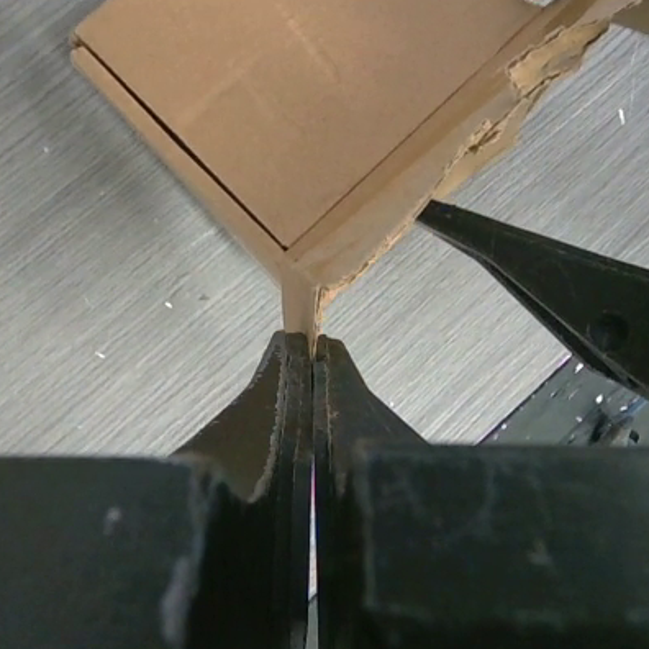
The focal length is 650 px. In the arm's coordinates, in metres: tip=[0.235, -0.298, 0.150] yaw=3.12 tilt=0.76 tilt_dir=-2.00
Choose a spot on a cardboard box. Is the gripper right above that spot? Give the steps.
Cardboard box: at (320, 58)
Spot straight below the gripper: (199, 253)
Gap right in the picture ≈ 0.021 m
Gap up in the picture ≈ 0.070 m
Picture right, in the arm's axes = (cos(yaw), sin(yaw)) = (cos(3.12), sin(3.12)) = (-1.000, 0.022)
Picture up, in the arm's axes = (-sin(yaw), cos(yaw)) = (-0.022, -1.000)
Move = gap right × picture right + gap up × picture up = 0.021 × (-1.000, 0.022) + 0.070 × (-0.022, -1.000) = (-0.023, -0.070) m
Target = tip + move = (0.235, -0.298) + (-0.023, -0.070) = (0.212, -0.368) m
Length of the move = √((-0.023)² + (-0.070)²) = 0.074 m
Lined up (within 0.02 m)? 0.074 ≥ 0.02, so no
